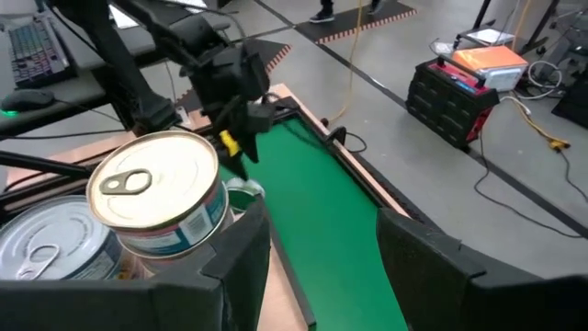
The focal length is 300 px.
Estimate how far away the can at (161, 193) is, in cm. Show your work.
Actual size ≈ 7.7 cm
Opposite edges: (96, 215), (218, 175)
Apparent size = √((218 − 96)² + (215 − 175)²) = 128 px
Depth = focal length × actual size ÷ apparent size = 300 × 7.7 ÷ 128 = 18.0 cm
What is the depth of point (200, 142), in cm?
22.4
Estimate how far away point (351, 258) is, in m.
0.584
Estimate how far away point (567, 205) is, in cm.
176.3
